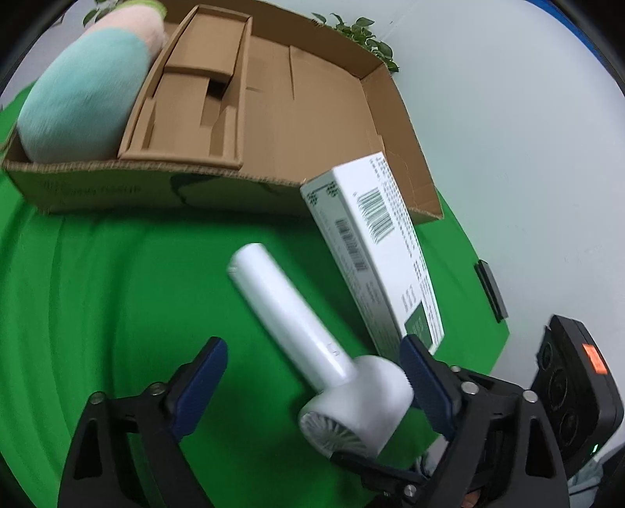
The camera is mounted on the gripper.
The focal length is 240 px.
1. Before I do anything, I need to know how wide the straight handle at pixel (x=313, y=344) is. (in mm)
35 millimetres
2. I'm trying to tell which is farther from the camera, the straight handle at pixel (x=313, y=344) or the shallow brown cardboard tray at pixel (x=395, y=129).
the shallow brown cardboard tray
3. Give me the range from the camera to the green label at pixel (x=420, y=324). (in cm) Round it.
19 centimetres
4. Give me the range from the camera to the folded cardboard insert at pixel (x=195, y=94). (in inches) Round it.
6 inches
